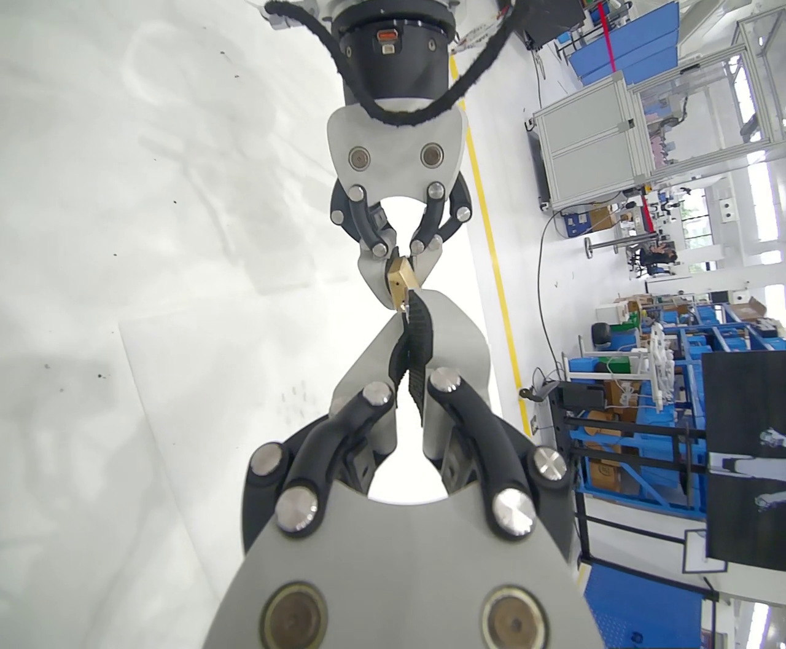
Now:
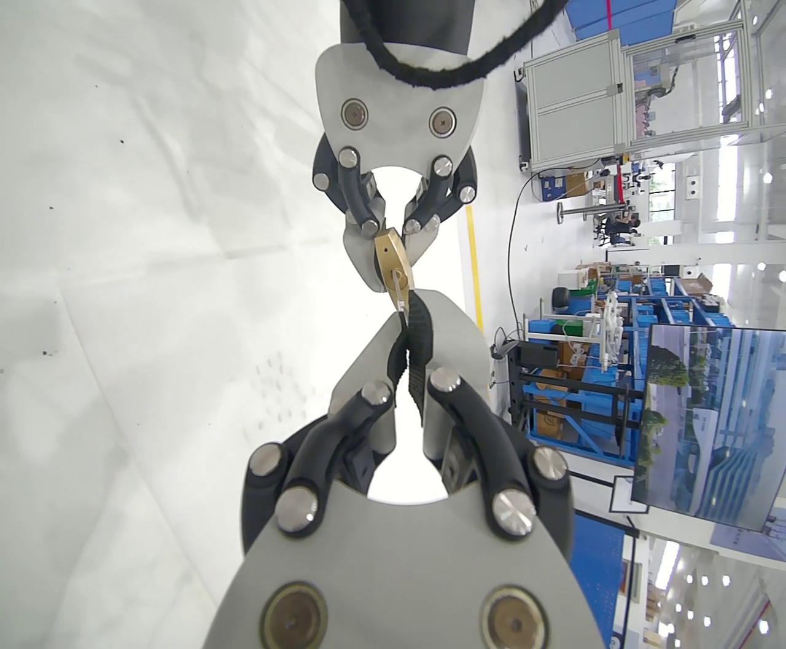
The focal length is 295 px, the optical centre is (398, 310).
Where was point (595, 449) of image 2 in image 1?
[660, 501]
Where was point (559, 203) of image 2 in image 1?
[586, 238]
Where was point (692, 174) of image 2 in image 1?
[725, 197]
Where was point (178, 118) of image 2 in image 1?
[221, 182]
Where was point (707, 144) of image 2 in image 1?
[734, 164]
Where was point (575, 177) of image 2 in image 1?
[599, 212]
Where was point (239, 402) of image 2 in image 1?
[267, 429]
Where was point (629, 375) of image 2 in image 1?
[688, 413]
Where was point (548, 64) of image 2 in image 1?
[557, 112]
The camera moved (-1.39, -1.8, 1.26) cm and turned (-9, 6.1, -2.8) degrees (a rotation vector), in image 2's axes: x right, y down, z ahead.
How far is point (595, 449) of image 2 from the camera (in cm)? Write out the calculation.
Same point in image 1: (660, 501)
Lens distortion: too large to triangulate
Depth by eye ~ 240.6 cm
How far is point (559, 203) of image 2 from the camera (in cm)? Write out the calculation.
Same point in image 1: (586, 238)
Lens distortion: small
Without the rotation = (586, 238) rotated by (9, -6.1, 2.8) degrees = (556, 201)
Shift in x = 556 - 559 = -3 px, too small to triangulate
Depth by eye ~ 411.5 cm
